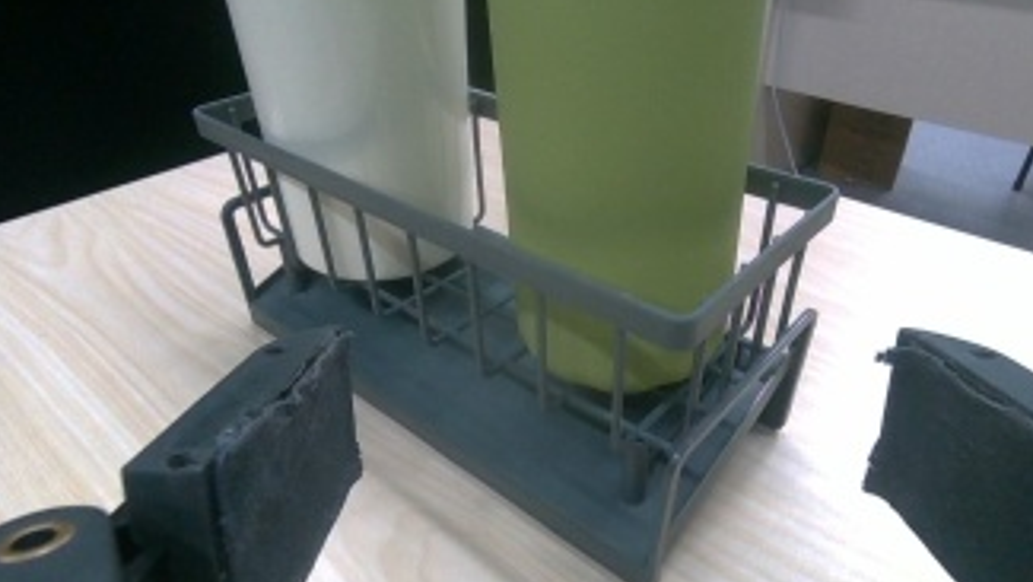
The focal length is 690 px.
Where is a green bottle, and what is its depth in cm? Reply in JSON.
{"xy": [630, 11], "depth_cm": 14.6}
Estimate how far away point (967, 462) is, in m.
0.081
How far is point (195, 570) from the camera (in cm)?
6.6
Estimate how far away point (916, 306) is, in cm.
33.8
